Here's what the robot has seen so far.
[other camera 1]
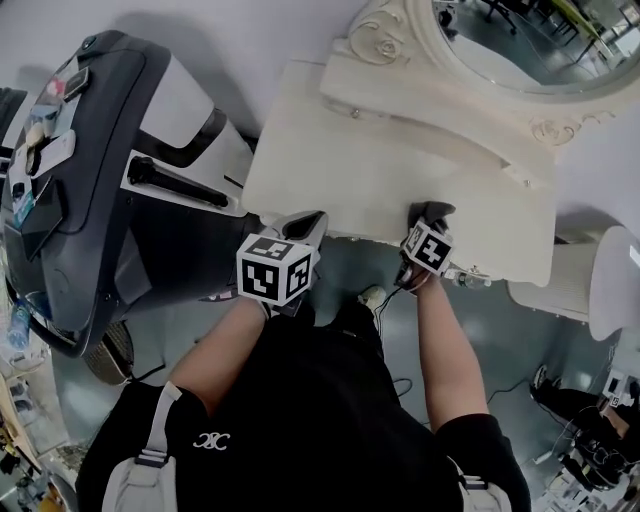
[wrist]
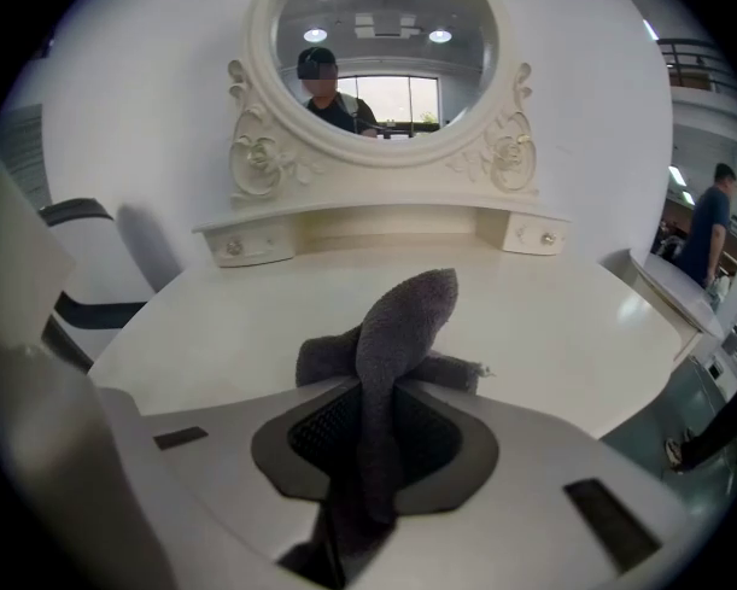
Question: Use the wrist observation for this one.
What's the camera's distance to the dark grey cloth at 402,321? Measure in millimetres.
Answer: approx. 101 millimeters

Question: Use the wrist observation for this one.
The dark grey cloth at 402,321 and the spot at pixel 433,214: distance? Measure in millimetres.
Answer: approx. 336 millimeters

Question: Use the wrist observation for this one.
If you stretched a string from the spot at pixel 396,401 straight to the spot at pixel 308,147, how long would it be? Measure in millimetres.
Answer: approx. 405 millimeters

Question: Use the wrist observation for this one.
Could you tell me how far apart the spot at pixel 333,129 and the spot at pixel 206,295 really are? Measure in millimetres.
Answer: approx. 350 millimeters

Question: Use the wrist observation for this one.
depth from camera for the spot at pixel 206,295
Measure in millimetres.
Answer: approx. 233 millimeters

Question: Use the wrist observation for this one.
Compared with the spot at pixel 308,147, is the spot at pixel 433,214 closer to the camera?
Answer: no

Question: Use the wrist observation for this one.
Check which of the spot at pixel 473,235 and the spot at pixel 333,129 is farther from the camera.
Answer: the spot at pixel 473,235

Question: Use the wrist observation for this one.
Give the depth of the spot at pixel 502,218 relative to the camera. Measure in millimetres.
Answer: approx. 270 millimeters

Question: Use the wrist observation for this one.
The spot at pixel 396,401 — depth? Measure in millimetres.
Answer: approx. 93 millimeters

